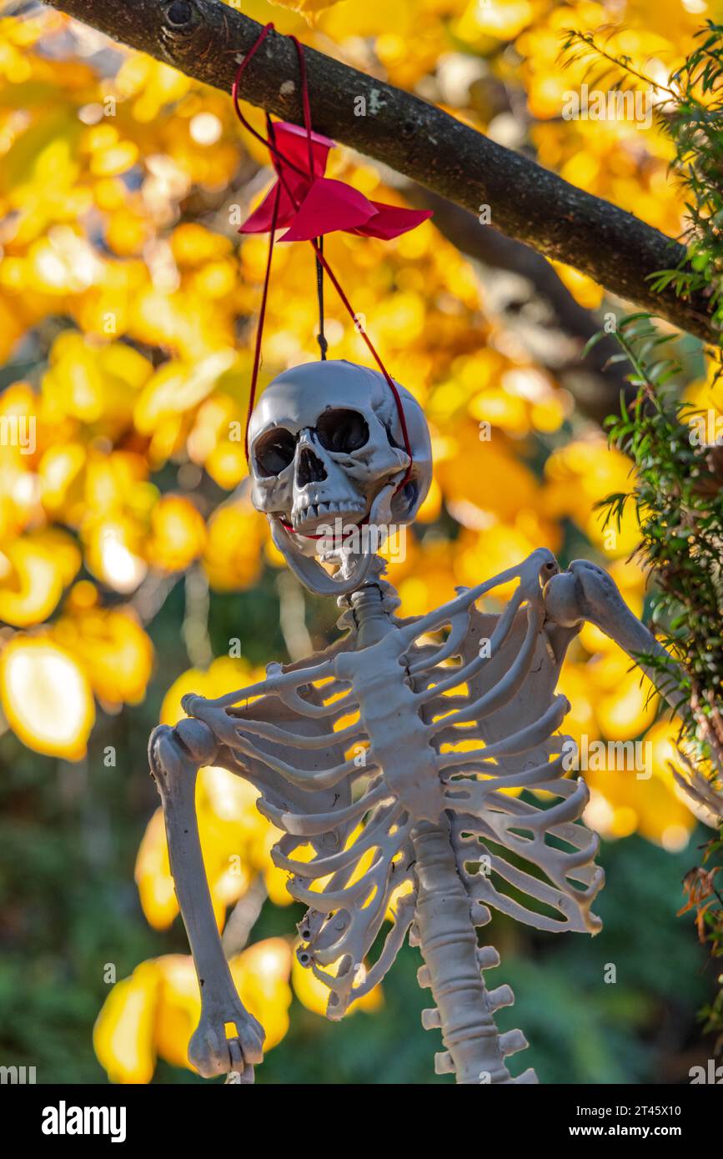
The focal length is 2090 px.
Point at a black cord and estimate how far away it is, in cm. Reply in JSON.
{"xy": [320, 297], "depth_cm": 132.1}
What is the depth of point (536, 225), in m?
1.370
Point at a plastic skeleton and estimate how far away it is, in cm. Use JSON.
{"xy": [393, 745], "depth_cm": 121.0}
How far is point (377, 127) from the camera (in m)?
1.340
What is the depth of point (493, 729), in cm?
123.8
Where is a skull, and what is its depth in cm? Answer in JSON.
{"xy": [335, 466], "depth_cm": 123.8}
